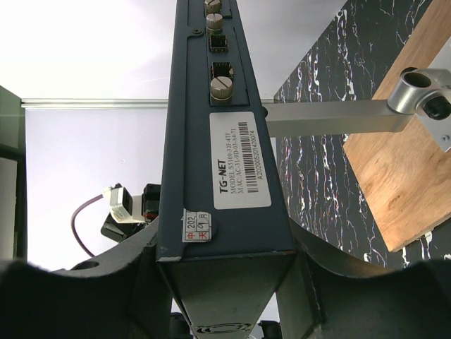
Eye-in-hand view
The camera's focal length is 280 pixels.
Is the white label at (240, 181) within 4 inches of the gripper's fingertips, taking the shortest straight path?
[a] Yes [b] No
[a]
Work out the camera-relative left/right, up/down and forward/back move that takes the white label at (240, 181) to the spot where the small sticker at (196, 222) is. [inches]
left by 0.6 inches / down by 0.5 inches / back by 0.4 inches
